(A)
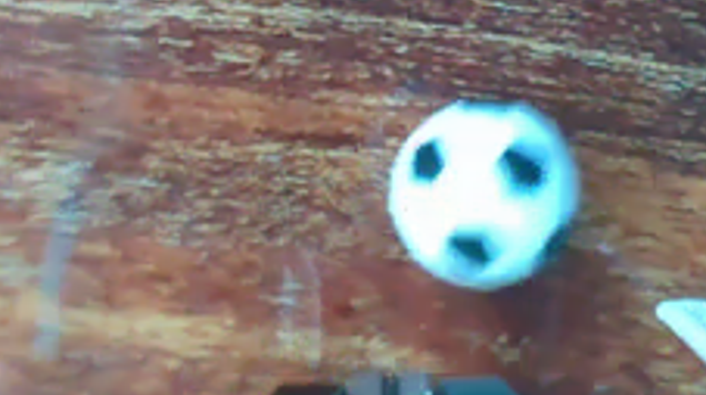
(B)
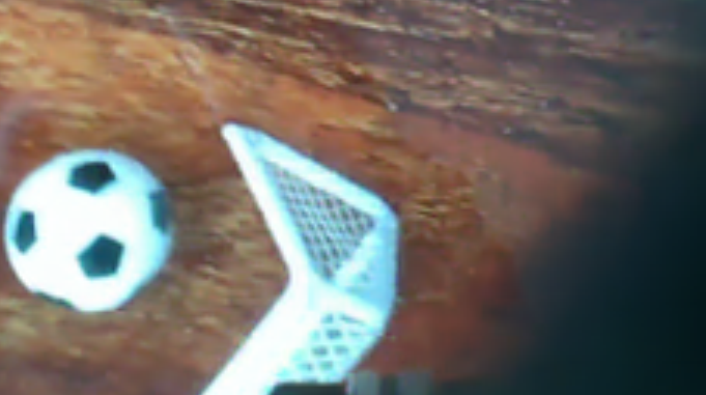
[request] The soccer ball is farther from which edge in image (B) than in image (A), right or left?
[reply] right
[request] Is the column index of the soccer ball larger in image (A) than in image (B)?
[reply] yes
